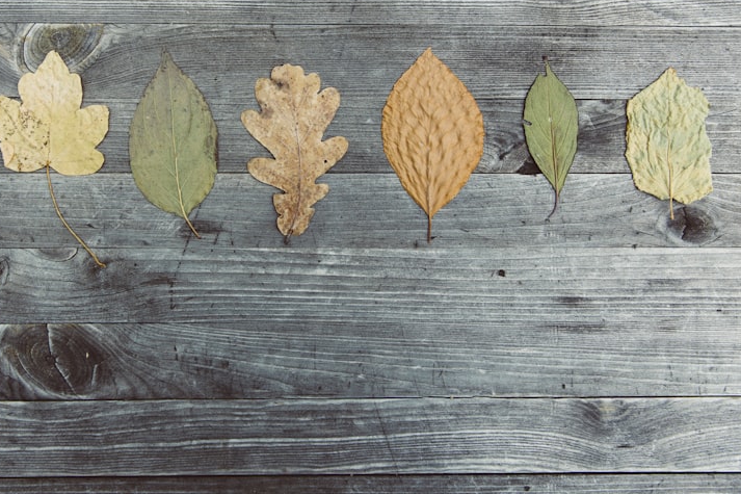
**Question:** Does the large brown leaf located at (432, 134) have a width larger than 1.1 inches? True or false?
**Answer:** true

**Question:** Does the green elongated leaf located at (173, 141) have a width larger than 1 inch? True or false?
**Answer:** true

**Question:** The green elongated leaf located at (173, 141) — real length?
**Answer:** 5 inches

**Question:** Tell me the distance between the camera and the green elongated leaf located at (173, 141).
**Answer:** 18 inches

**Question:** How long does the large brown leaf located at (432, 134) measure from end to end?
**Answer:** 5 inches

**Question:** Distance, the large brown leaf located at (432, 134) to the dried leaf located at (51, 128)?
**Answer:** 9 inches

